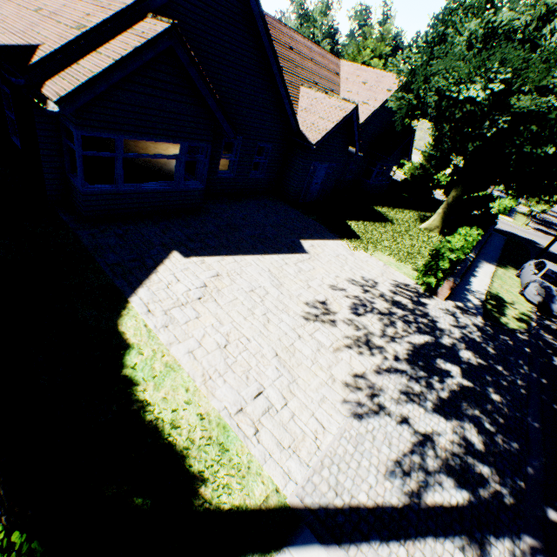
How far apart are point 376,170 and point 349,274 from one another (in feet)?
48.0

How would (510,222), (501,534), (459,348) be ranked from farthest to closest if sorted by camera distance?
1. (510,222)
2. (459,348)
3. (501,534)

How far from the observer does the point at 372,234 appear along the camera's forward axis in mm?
15078

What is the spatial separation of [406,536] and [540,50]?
21126 mm

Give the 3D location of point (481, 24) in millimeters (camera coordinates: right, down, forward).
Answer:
(9617, -12006, 13180)

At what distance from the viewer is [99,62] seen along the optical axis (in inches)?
253

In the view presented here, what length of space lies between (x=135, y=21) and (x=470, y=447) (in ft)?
42.1

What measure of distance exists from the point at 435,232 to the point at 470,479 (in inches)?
681

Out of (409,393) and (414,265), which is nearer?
(409,393)

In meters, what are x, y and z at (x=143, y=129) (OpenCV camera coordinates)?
(-3.91, -4.31, 8.05)

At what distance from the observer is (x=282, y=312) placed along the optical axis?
771cm

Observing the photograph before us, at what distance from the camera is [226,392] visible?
5297mm

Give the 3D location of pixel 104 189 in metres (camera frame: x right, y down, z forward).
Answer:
(-5.13, -2.62, 8.19)

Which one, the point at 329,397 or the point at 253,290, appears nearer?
the point at 329,397

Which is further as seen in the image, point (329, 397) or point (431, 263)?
point (431, 263)

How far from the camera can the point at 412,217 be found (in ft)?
69.3

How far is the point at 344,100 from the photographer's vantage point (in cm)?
1416

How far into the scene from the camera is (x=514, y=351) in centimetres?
961

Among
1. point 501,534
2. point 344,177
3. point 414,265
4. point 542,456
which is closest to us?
point 501,534

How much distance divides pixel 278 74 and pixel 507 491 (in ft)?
46.8

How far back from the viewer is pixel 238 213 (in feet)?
40.0

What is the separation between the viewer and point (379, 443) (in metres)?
5.36

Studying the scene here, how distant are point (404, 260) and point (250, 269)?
8346 mm
